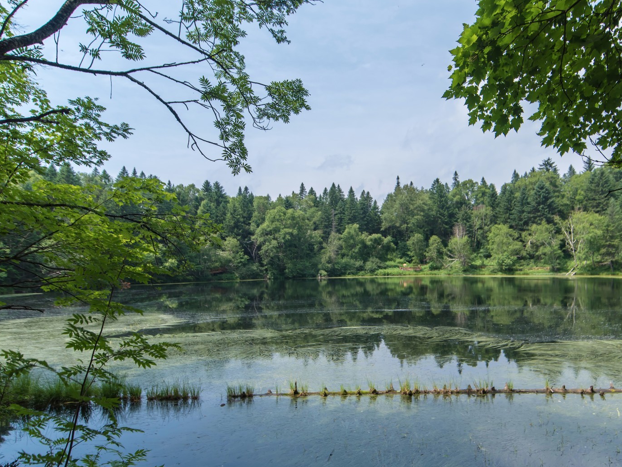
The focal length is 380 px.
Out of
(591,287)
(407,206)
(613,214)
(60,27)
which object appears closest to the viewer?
(60,27)

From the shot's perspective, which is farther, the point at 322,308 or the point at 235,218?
the point at 235,218

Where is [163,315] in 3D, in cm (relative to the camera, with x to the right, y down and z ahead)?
(-849, 498, 2345)

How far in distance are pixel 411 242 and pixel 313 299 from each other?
3677 centimetres

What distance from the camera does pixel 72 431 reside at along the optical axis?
10.5 feet

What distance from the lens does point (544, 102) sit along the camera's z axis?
9.09 feet

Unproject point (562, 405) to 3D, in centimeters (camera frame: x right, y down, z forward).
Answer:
(547, 374, 722)

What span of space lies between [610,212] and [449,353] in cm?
5189

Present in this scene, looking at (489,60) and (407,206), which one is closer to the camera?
(489,60)

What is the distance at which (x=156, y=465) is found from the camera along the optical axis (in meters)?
6.24

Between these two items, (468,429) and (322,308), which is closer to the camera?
(468,429)

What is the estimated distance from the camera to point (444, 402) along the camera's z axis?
7.90 metres

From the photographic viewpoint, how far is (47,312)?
2442cm

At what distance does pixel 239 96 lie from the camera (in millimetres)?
4761

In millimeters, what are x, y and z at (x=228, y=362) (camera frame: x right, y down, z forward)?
(-2589, 4296, 12595)

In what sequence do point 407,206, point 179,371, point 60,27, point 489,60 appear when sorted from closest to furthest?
point 489,60, point 60,27, point 179,371, point 407,206

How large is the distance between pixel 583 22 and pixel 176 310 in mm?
25919

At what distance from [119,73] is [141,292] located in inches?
1509

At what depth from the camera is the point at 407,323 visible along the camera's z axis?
61.2ft

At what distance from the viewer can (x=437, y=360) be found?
37.8 ft

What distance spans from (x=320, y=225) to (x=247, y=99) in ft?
220

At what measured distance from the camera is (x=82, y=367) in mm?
3228

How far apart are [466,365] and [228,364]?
7547mm
